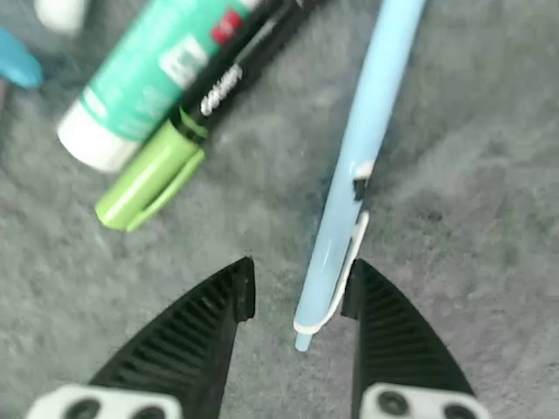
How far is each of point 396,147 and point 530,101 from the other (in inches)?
1.58

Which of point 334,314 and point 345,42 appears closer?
point 345,42

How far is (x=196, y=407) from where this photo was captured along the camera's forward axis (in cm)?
7.7

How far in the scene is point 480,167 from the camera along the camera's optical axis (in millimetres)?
124

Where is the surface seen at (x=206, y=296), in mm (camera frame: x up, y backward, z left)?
(-24, -110, 22)

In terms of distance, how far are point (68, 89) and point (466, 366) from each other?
6.78 inches

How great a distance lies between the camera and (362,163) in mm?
116

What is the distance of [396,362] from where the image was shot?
86 millimetres

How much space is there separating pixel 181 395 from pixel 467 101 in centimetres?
10.8

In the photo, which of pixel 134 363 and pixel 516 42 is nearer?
pixel 134 363

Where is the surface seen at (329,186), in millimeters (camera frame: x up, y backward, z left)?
(8, -128, -14)

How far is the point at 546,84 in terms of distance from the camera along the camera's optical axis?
0.373 ft

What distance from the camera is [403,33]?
104 mm

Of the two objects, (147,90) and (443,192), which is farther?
(443,192)

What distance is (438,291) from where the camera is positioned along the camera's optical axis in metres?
0.142

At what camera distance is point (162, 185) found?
0.388 feet

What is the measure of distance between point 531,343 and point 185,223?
0.449 feet
